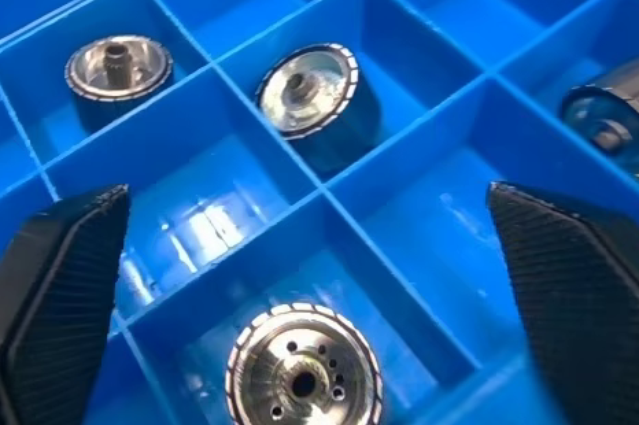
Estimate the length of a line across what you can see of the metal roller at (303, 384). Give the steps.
Actual size ≈ 3.8 cm
Edge pixels: (226, 387), (381, 383)
Size in pixels = √((381 − 226)² + (387 − 383)²) = 155 px
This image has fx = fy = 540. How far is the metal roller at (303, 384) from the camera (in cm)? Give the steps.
Depth = focal length × actual size / size in pixels = 540 × 3.8 / 155 = 13.2 cm
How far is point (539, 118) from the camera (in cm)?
14.3
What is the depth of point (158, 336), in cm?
13.8
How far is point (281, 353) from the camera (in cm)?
13.8
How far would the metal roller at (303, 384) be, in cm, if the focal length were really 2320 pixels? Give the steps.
Depth = focal length × actual size / size in pixels = 2320 × 3.8 / 155 = 56.9 cm
